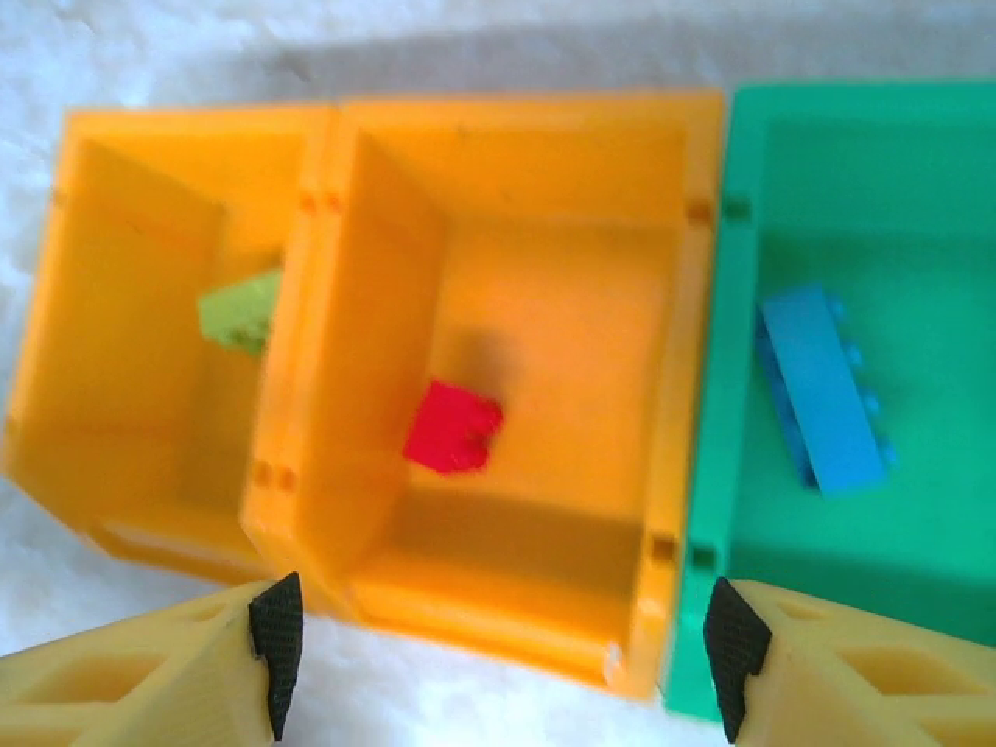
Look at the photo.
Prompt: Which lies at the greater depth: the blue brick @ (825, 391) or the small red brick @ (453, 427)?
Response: The small red brick.

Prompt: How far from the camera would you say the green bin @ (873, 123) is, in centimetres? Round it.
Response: 15 cm.

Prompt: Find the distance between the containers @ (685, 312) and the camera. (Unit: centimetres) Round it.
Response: 16 cm.

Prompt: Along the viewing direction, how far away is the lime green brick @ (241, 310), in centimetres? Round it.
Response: 25 cm.

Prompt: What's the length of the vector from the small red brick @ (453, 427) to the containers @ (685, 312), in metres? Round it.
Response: 0.10 m.

